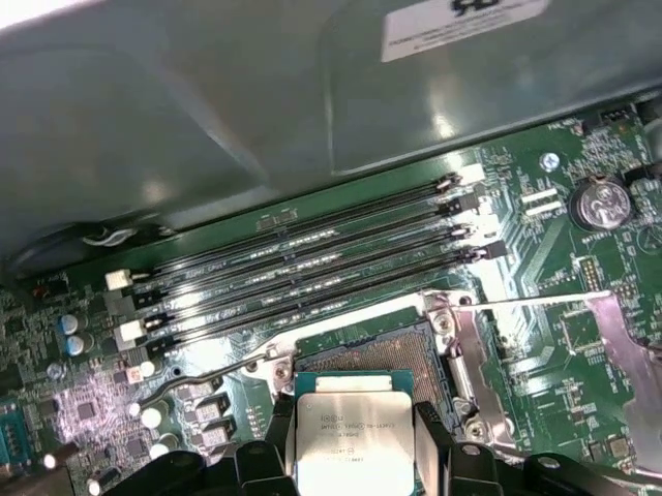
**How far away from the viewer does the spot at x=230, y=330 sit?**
0.173 metres

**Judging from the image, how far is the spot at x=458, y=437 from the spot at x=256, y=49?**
0.164 metres

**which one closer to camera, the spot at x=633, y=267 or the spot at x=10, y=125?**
the spot at x=10, y=125

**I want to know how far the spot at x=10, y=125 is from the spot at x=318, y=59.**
0.051 metres

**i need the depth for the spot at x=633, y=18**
0.091 metres

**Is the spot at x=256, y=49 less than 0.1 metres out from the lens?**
yep

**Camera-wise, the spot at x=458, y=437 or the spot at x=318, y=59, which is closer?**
the spot at x=318, y=59

